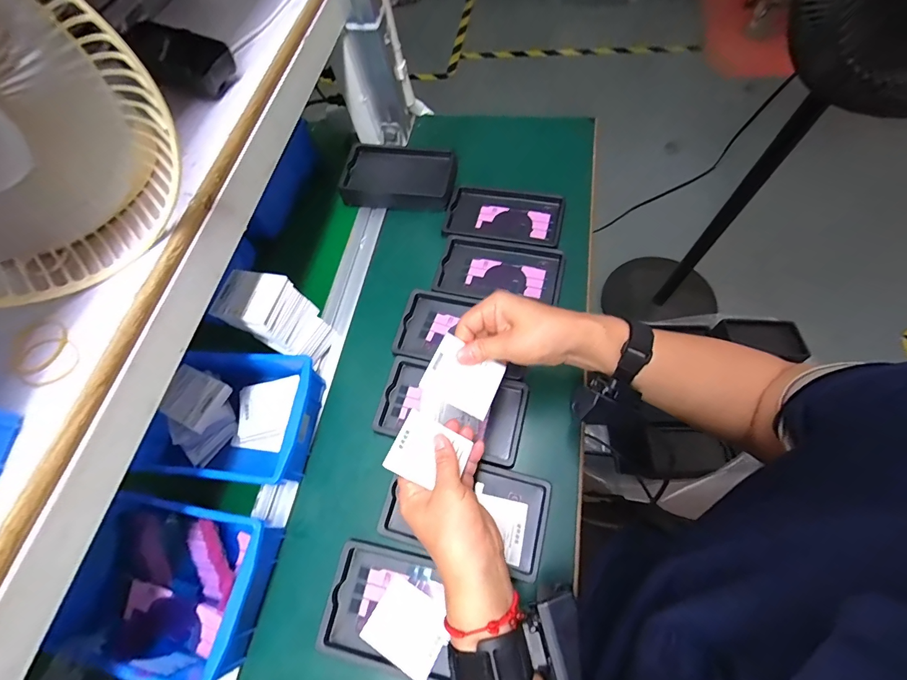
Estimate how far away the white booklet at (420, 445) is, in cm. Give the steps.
Endpoints: (396, 436), (462, 473)
Actual size ~ 6.8 cm
Size in pixels = sqrt((462 - 396)**2 + (473 - 436)**2) = 76 px
Focal length ~ 400 px
Distance from the camera = focal length * actual size / size in pixels = 400 * 6.8 / 76 = 35.8 cm
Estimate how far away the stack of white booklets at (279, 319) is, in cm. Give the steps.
Endpoints: (223, 284), (331, 343)
Actual size ~ 14.3 cm
Size in pixels = sqrt((331 - 223)**2 + (343 - 284)**2) = 123 px
Distance from the camera = focal length * actual size / size in pixels = 400 * 14.3 / 123 = 46.5 cm
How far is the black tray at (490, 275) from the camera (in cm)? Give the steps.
Endpoints: (440, 265), (560, 280)
Actual size ~ 16.0 cm
Size in pixels = sqrt((560 - 440)**2 + (280 - 265)**2) = 121 px
Distance from the camera = focal length * actual size / size in pixels = 400 * 16.0 / 121 = 52.9 cm
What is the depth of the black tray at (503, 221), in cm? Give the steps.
Endpoints: (449, 209), (561, 223)
Actual size ~ 16.2 cm
Size in pixels = sqrt((561 - 449)**2 + (223 - 209)**2) = 113 px
Distance from the camera = focal length * actual size / size in pixels = 400 * 16.2 / 113 = 57.3 cm
